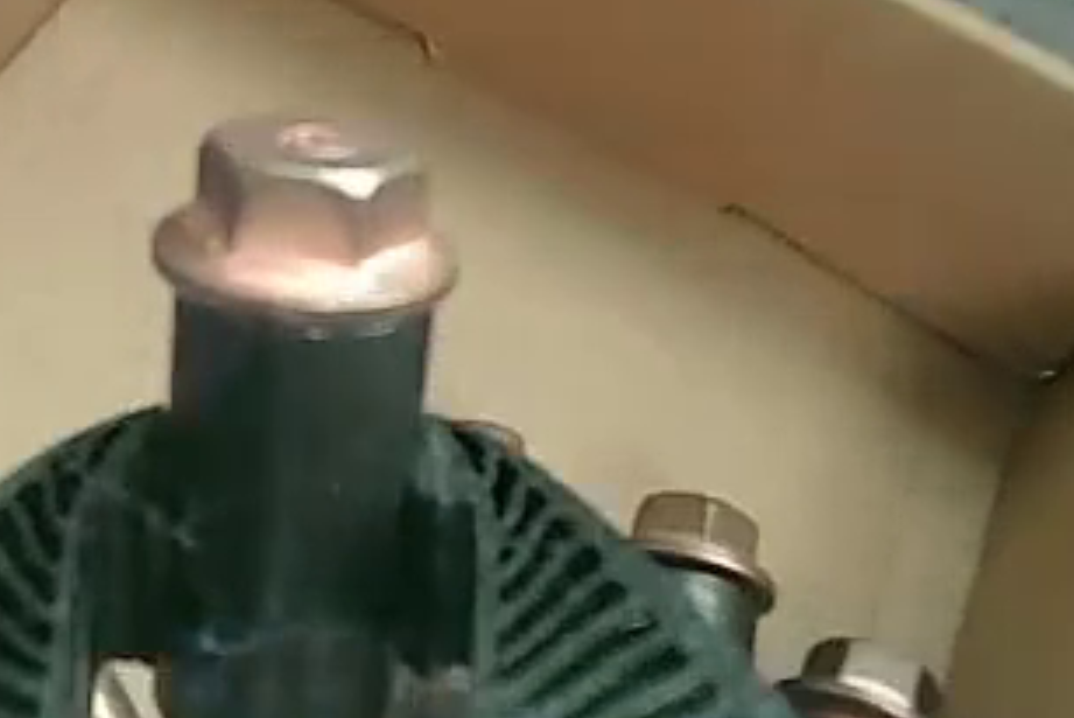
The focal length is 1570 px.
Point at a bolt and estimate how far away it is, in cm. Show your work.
Pixel: (694, 534)
Opposite edges: (658, 491), (767, 610)
Apparent span = √((767 − 658)² + (610 − 491)²) = 161 px
Real span ≈ 1.8 cm
Distance = focal length × real span / apparent span = 1570 × 1.8 / 161 = 17.6 cm
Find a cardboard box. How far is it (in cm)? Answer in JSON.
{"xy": [823, 253], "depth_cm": 22.4}
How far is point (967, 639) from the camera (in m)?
0.199
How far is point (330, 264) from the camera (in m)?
0.102
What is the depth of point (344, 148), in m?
0.106
